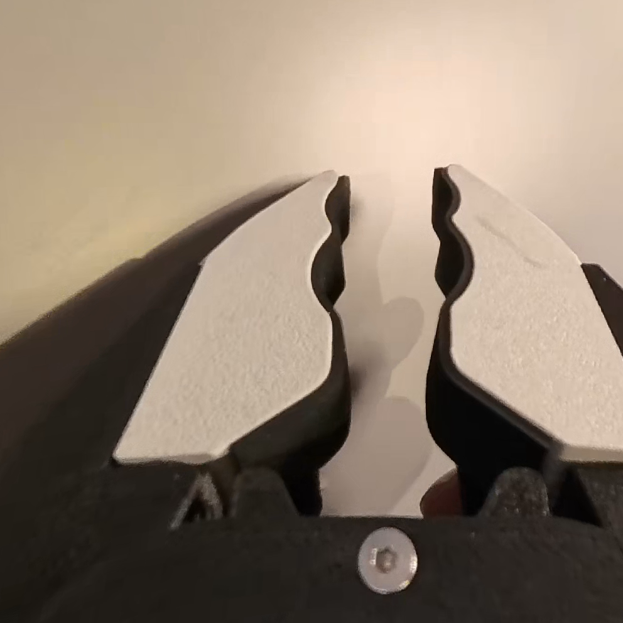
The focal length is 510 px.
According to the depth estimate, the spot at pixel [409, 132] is 16 cm from the camera.
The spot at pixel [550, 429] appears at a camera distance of 7 cm.
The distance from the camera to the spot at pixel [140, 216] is 12 cm.
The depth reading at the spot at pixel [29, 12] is 11 cm.
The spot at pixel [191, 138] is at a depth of 13 cm.
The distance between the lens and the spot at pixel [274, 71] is 13 cm.
